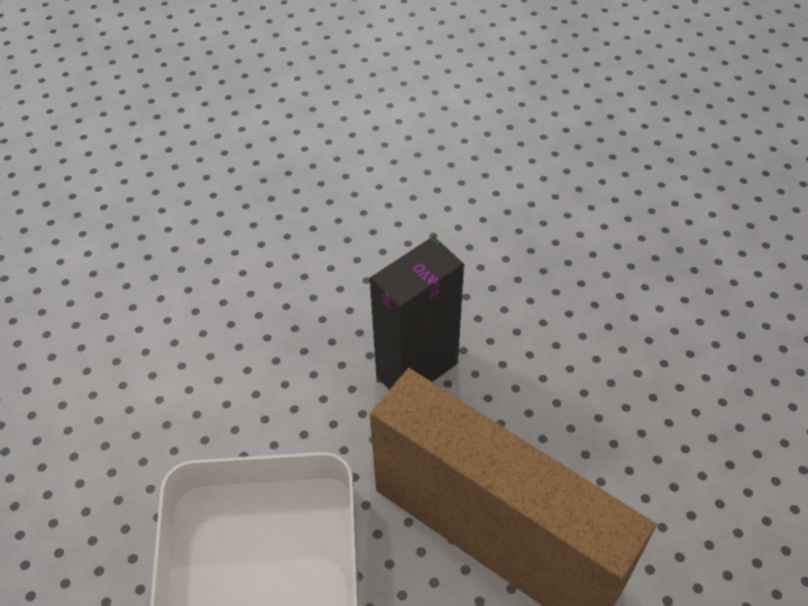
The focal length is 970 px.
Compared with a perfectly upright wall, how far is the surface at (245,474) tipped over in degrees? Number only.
0

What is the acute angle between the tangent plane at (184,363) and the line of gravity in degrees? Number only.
90

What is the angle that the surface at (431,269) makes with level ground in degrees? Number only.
0

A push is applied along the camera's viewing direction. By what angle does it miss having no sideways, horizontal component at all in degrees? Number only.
35

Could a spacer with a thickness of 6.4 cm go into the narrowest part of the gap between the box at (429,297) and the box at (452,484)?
no

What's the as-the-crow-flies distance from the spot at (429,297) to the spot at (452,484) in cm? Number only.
13.5

